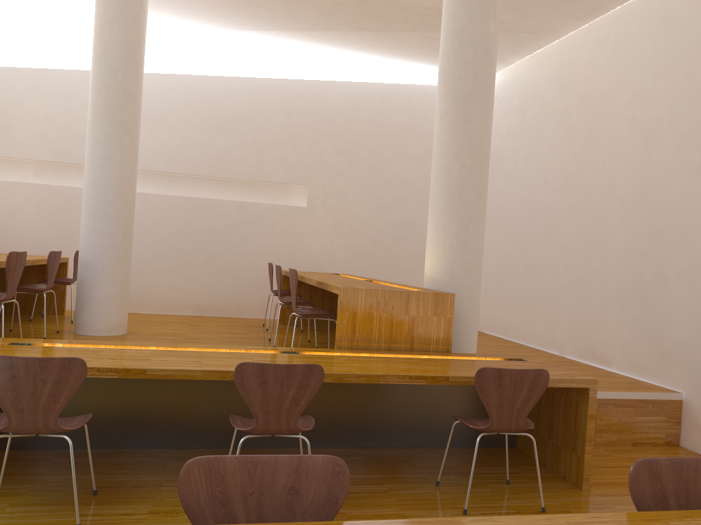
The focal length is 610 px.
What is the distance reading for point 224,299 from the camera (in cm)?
718

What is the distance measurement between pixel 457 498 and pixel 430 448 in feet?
2.64

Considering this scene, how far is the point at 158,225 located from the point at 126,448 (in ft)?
13.0

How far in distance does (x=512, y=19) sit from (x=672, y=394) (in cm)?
367

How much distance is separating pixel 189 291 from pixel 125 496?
4434 millimetres

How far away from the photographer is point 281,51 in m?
7.34

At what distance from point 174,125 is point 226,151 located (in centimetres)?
65

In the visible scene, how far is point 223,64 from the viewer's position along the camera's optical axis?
285 inches

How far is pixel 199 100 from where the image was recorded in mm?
7061

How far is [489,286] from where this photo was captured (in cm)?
738

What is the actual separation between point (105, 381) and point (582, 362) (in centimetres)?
401

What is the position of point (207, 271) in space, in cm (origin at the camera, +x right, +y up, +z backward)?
(-168, -10, -712)

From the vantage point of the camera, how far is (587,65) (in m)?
5.70

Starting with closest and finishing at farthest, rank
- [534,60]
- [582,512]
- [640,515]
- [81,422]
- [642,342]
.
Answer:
[640,515] → [81,422] → [582,512] → [642,342] → [534,60]

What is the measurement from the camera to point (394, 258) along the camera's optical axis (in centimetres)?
763

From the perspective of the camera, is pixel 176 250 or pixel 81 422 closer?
pixel 81 422

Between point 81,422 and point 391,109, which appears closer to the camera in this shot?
point 81,422

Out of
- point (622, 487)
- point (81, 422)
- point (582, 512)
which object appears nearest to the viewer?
point (81, 422)

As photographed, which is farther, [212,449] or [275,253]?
[275,253]

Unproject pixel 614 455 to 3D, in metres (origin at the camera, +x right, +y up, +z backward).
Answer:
(1.72, -1.26, -3.95)

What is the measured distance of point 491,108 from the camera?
4.46 metres

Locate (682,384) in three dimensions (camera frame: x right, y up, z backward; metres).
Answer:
(2.36, -0.87, -4.32)

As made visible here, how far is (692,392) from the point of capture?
423 cm
